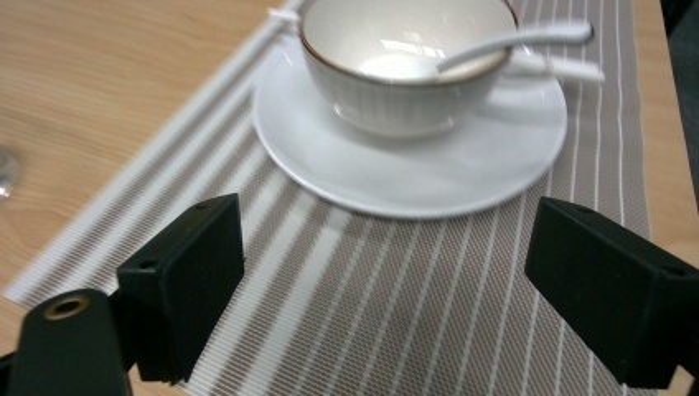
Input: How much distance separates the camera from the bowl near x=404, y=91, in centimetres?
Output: 16.2 cm
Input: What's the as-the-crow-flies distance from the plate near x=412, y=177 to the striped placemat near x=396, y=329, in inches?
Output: 3.4 in
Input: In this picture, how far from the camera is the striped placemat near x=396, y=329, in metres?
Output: 0.167 m
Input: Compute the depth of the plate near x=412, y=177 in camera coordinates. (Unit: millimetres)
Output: 212 mm
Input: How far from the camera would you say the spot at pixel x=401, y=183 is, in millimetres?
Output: 209 mm
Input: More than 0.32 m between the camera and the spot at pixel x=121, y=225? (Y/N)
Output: N
